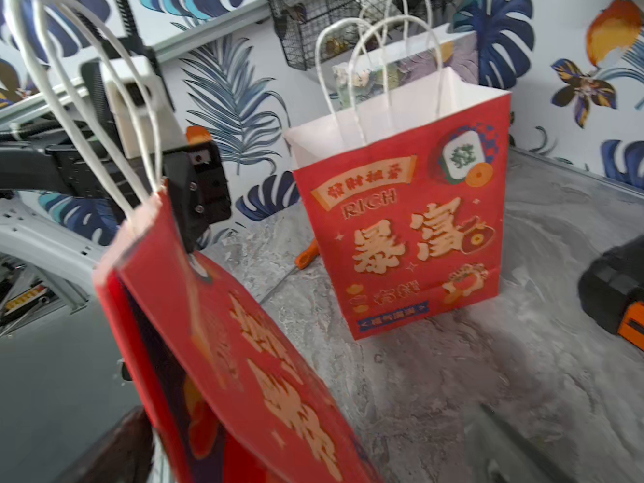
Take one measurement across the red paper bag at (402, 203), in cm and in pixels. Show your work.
Actual size ≈ 20.9 cm
Edges: (314, 233), (506, 170)
Apparent size = √((506 - 314)² + (233 - 170)²) = 202 px
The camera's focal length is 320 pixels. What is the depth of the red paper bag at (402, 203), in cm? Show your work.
Distance = focal length · actual size / apparent size = 320 · 20.9 / 202 = 33.1 cm
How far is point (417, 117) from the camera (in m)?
0.39
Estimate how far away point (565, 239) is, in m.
0.49
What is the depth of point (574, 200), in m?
0.54
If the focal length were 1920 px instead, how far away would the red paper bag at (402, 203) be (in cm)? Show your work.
Distance = focal length · actual size / apparent size = 1920 · 20.9 / 202 = 198.7 cm
